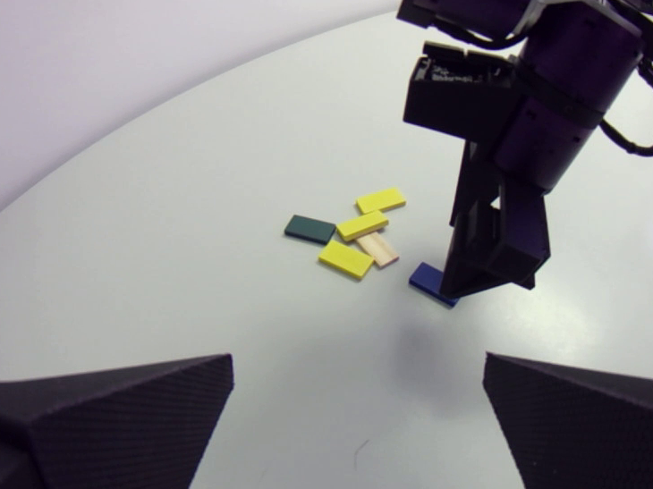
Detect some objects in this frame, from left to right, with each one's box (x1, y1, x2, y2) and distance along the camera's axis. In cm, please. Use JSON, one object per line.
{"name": "dark green block", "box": [284, 215, 335, 244], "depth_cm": 35.5}
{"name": "yellow block", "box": [318, 240, 373, 280], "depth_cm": 33.3}
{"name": "yellow block", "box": [336, 211, 388, 241], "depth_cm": 35.0}
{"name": "yellow block", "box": [356, 188, 406, 214], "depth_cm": 37.2}
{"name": "natural wooden block", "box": [356, 232, 399, 268], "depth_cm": 34.1}
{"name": "dark blue block", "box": [409, 262, 459, 308], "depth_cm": 31.5}

